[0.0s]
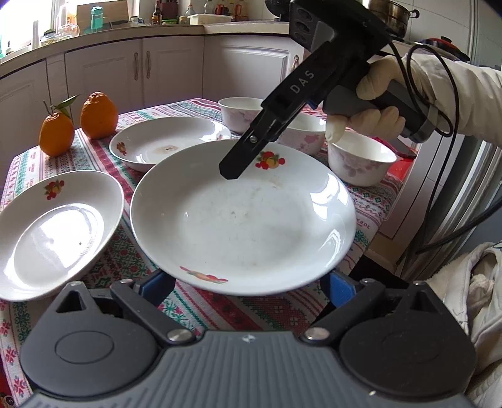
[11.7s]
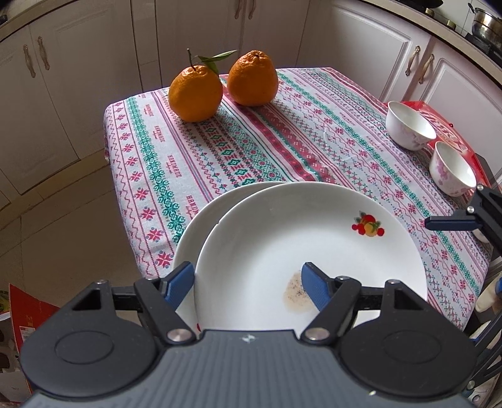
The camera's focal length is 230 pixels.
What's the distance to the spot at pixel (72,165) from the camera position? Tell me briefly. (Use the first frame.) About 0.295 metres.
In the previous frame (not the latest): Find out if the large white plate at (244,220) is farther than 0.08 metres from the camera Yes.
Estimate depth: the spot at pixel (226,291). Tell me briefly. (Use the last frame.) Roughly 0.152 metres from the viewpoint.
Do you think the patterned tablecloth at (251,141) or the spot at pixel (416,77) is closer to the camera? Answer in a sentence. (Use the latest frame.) The patterned tablecloth at (251,141) is nearer the lens.
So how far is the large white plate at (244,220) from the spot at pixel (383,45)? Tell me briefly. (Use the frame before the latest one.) Best guess: 0.191 metres.
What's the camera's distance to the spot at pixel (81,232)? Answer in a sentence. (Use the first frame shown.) The spot at pixel (81,232) sits about 0.190 metres away.
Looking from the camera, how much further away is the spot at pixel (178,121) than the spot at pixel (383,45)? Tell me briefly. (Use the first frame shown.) By about 0.252 metres.
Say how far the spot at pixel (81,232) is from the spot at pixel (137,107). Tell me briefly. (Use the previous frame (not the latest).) approx 1.041 metres
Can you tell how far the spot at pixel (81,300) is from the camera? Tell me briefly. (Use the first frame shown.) Looks like 0.071 metres.
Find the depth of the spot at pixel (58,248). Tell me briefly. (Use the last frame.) 0.735 metres or so.
